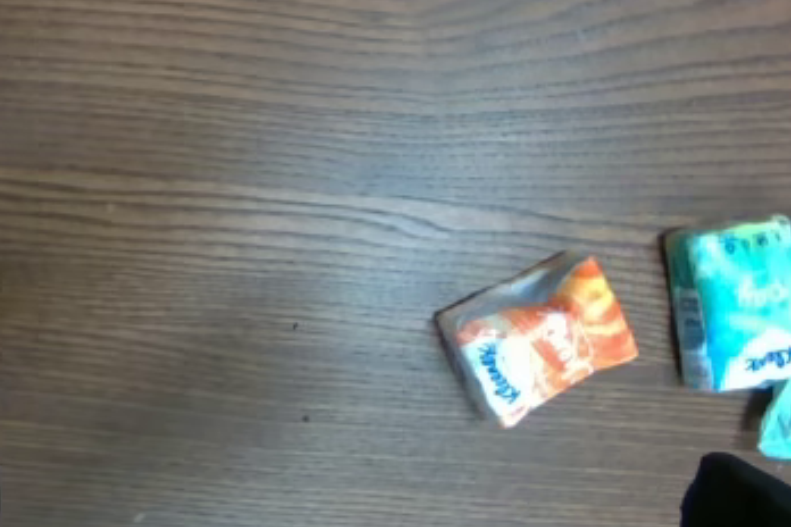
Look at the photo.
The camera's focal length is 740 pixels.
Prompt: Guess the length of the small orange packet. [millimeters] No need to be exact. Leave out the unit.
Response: 76

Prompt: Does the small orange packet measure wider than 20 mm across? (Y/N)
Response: Y

